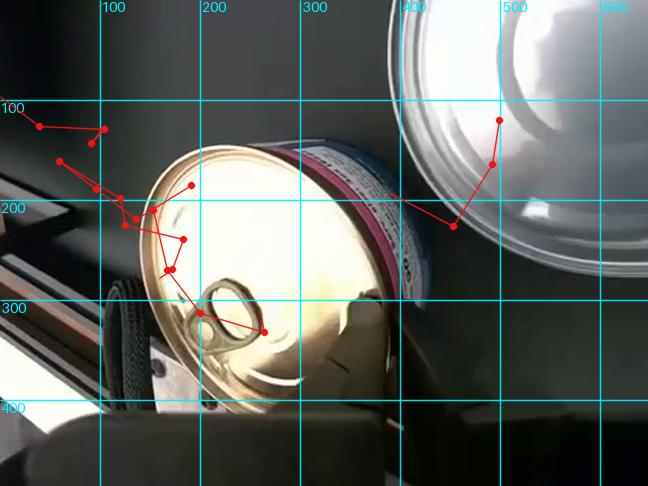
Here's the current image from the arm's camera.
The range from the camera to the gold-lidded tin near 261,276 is 12cm.
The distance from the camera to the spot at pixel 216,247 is 13cm.
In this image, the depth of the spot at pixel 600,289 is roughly 11cm.
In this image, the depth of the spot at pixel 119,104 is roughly 18cm.
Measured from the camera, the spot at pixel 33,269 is 23cm away.
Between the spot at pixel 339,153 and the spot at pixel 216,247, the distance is 4cm.
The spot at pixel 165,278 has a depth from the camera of 14cm.
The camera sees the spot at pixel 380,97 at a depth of 13cm.
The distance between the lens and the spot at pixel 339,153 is 13cm.
